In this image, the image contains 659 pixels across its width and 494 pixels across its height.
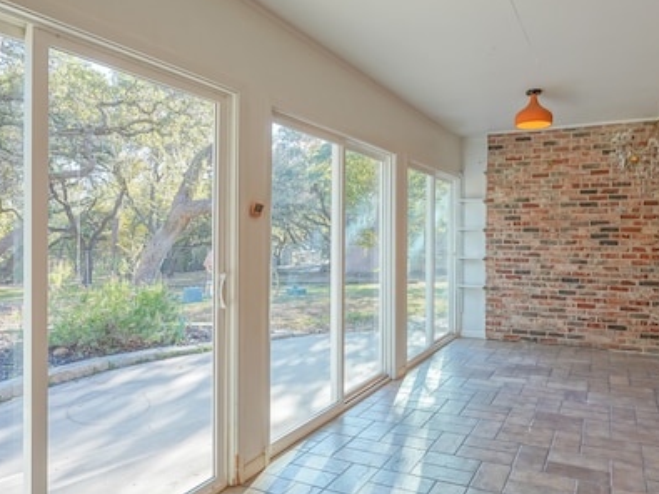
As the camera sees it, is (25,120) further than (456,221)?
No

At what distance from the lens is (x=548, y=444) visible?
117 inches

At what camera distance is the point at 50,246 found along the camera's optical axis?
1843 mm

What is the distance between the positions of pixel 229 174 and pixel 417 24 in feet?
4.85

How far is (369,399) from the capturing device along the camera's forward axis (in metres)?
3.94

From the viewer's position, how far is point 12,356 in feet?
5.81

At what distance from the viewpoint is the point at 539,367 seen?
4.67m

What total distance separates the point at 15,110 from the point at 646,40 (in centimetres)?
358

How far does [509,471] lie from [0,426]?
7.95ft

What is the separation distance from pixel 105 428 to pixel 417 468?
1659 millimetres

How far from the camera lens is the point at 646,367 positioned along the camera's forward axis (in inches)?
181

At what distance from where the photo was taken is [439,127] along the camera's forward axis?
5.55m

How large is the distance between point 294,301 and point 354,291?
82cm

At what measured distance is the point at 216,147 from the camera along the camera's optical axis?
8.31 feet

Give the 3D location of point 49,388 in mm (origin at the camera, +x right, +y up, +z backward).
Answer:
(-1037, -527, -1876)

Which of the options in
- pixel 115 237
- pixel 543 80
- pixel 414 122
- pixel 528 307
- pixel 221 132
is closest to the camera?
pixel 115 237

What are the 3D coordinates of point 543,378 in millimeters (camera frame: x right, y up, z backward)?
(2007, -1223, -4351)

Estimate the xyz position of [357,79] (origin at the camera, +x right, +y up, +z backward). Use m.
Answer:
(0.24, 1.32, -3.75)

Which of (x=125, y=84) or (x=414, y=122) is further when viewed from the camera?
(x=414, y=122)

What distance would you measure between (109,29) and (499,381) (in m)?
3.96

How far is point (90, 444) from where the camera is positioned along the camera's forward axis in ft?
6.76

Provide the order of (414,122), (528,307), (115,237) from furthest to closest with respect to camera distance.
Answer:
(528,307), (414,122), (115,237)

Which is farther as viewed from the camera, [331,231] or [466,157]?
[466,157]
